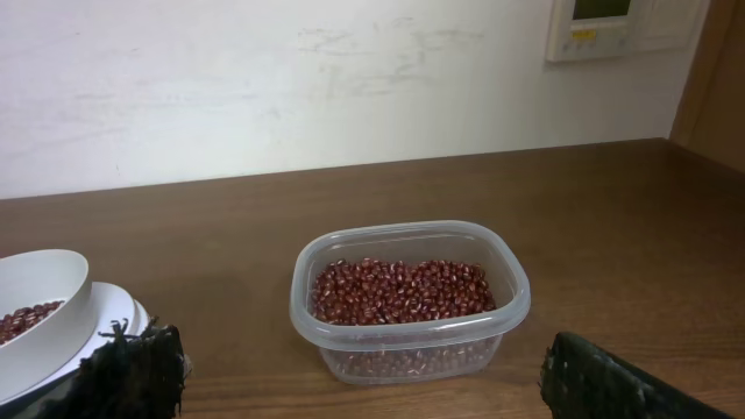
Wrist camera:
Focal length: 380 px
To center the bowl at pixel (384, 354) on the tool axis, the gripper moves 0.01 m to the right and 0.11 m down.
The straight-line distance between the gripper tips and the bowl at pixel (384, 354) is 0.16 m.
